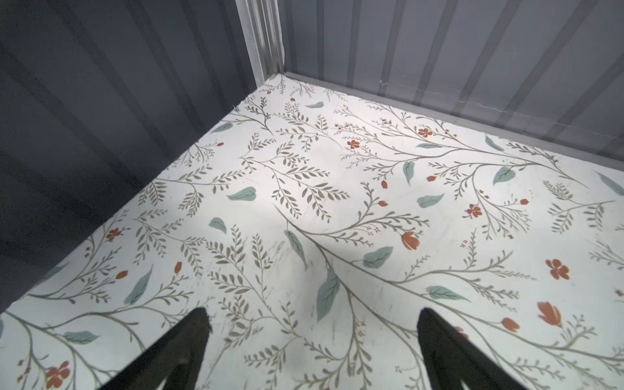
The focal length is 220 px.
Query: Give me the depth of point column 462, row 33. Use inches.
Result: 10.1
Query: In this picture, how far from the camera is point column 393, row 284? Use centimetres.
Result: 18.0
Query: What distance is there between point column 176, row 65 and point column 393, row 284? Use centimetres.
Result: 35.0
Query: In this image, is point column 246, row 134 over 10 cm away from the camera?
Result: yes
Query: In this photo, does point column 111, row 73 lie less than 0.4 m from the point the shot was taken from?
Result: yes
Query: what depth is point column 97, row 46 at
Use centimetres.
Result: 21.8
